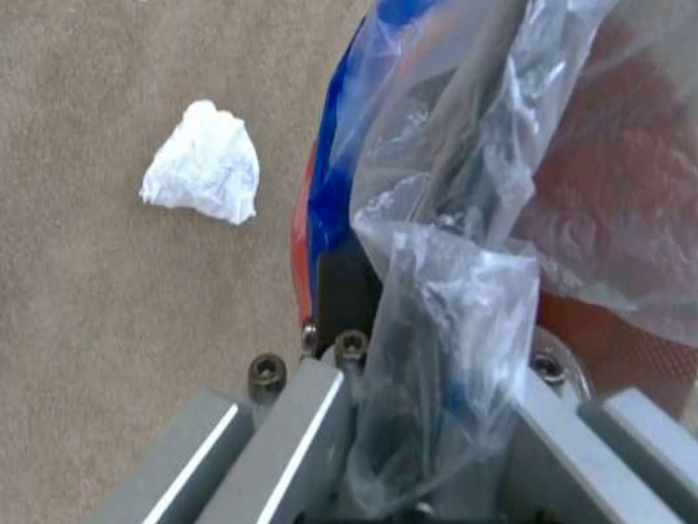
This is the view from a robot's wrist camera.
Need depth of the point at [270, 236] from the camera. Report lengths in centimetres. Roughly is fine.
46 cm

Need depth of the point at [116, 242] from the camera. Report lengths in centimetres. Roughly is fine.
40 cm

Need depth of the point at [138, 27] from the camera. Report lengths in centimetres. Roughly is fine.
40 cm

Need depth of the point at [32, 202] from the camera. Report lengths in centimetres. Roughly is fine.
37 cm

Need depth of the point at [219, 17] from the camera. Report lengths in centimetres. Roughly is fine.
43 cm

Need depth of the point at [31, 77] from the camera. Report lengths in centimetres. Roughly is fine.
37 cm

